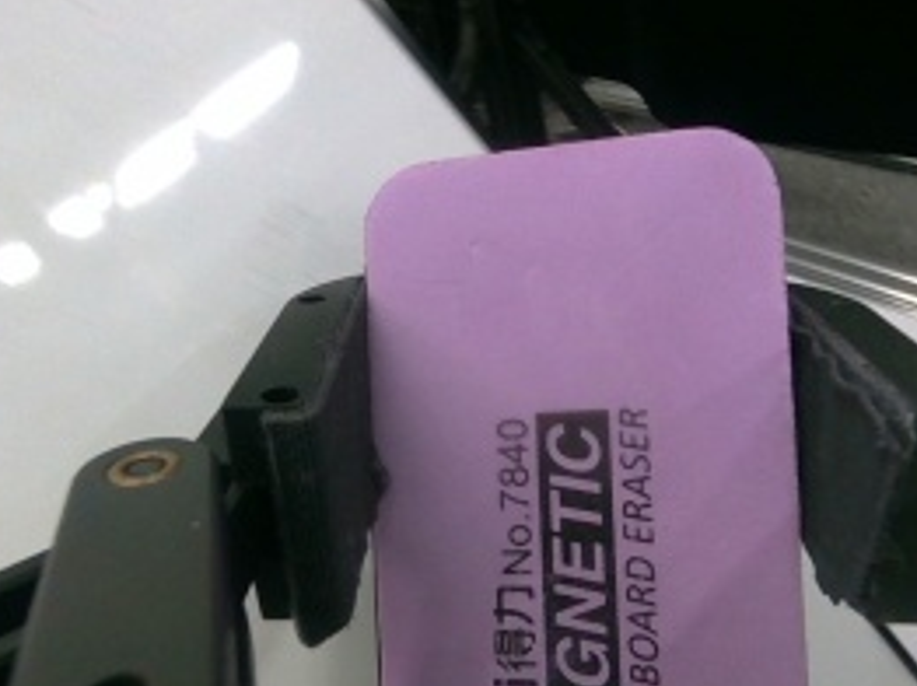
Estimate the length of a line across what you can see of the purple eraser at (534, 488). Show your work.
True span: about 5.2 cm
Edge pixels: (387, 495), (793, 477)
Apparent span = sqrt((793 - 387)^2 + (495 - 477)^2) = 406 px
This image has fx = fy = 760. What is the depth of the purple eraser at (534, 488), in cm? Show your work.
Distance = focal length * true span / apparent span = 760 * 5.2 / 406 = 9.7 cm
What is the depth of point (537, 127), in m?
1.405
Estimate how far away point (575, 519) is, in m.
0.097
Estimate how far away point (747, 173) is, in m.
0.093
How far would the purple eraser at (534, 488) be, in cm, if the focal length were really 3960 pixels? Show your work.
Distance = focal length * true span / apparent span = 3960 * 5.2 / 406 = 50.7 cm
